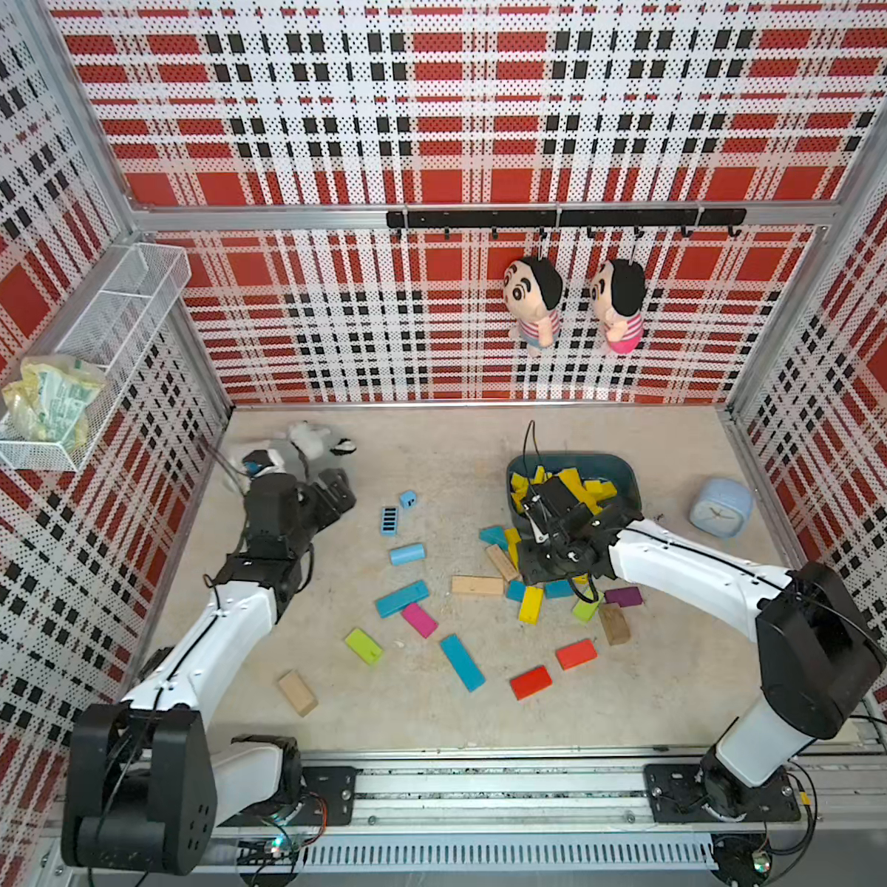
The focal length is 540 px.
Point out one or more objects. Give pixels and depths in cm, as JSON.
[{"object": "black hook rail", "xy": [397, 220], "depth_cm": 89.7}, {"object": "yellow-green packet in basket", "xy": [51, 397], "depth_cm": 63.7}, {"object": "blue-shirt hanging plush doll", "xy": [532, 286], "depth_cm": 92.6}, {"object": "teal triangular block", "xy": [495, 534], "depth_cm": 99.6}]
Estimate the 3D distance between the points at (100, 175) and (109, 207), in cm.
5.1
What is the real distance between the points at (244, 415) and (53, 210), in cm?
54.5
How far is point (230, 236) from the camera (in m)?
0.959
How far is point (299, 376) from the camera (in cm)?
122.0
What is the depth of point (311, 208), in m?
0.915
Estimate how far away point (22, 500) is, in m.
0.702
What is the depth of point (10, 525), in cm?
68.4
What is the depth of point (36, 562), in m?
0.725
